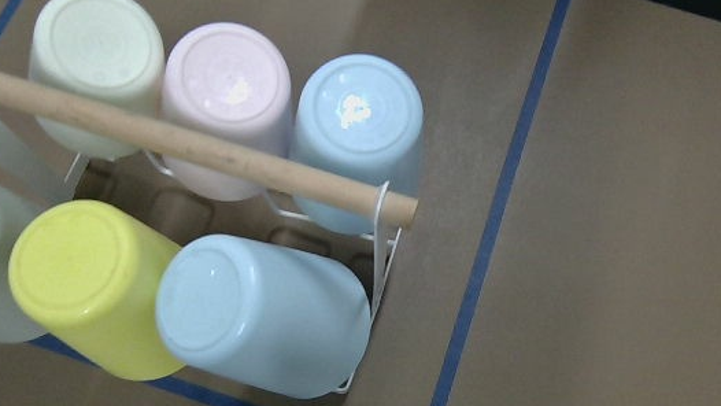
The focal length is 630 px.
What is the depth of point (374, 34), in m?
0.485
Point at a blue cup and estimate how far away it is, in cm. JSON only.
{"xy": [361, 106], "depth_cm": 29.0}
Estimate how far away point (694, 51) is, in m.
0.488
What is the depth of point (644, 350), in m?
0.424
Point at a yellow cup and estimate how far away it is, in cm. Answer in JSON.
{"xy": [87, 265], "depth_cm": 26.0}
